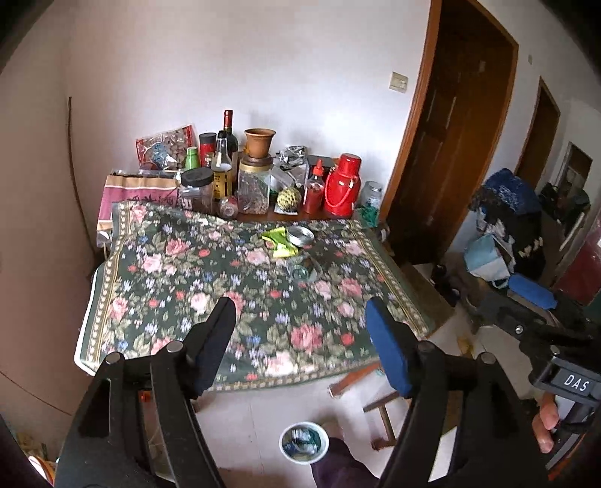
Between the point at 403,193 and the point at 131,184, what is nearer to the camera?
the point at 131,184

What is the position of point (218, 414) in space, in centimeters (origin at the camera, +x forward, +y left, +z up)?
(75.3, 36.3, -75.3)

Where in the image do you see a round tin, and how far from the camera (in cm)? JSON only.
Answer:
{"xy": [300, 236], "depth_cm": 60.3}

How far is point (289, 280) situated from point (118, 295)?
1.284 feet

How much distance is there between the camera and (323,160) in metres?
0.693

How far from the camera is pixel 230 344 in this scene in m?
0.362

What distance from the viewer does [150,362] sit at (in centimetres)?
6.5

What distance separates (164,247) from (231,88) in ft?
1.947

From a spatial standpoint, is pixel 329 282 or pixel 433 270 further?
pixel 433 270

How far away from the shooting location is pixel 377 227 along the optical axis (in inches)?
40.08

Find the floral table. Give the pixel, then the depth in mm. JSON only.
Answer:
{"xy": [157, 285], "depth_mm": 423}

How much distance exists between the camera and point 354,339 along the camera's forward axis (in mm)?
400

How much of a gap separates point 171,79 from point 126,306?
0.746 m

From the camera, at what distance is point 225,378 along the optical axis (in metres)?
0.322

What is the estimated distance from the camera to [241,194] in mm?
635

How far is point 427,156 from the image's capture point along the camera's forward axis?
159.7cm

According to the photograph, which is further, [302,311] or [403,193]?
[403,193]

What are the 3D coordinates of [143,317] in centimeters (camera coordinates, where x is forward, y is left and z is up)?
(35.8, 30.8, -14.7)

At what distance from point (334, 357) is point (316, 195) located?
18.71 inches
